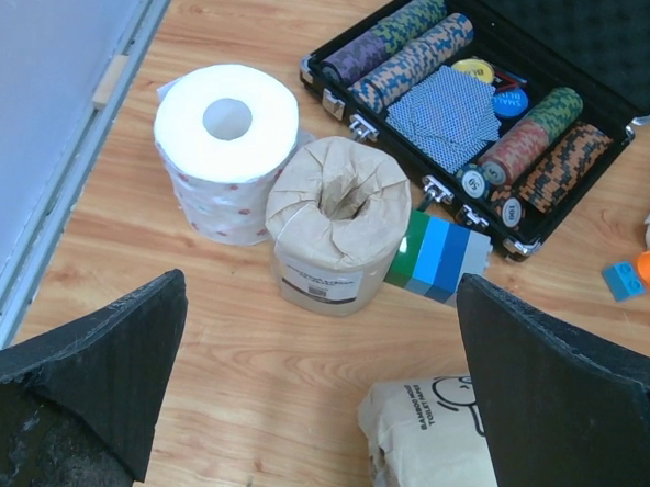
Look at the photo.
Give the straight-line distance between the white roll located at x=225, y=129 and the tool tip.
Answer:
249mm.
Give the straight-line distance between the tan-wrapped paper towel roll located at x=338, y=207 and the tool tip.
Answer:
208mm.
